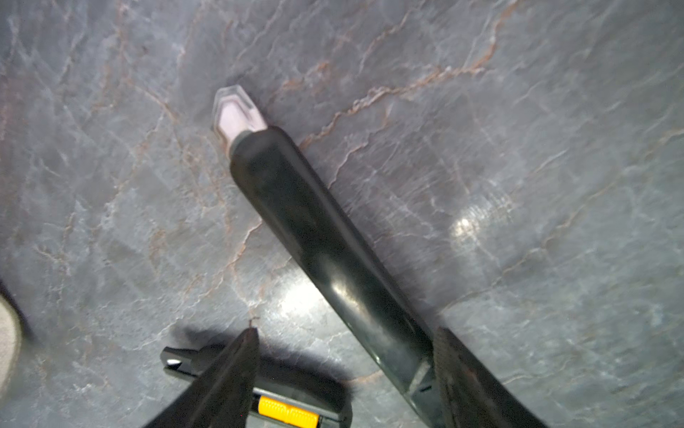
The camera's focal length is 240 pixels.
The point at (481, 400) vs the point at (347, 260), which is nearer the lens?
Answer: The point at (481, 400)
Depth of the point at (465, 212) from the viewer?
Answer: 9.2 cm
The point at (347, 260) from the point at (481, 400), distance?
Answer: 5.3 cm
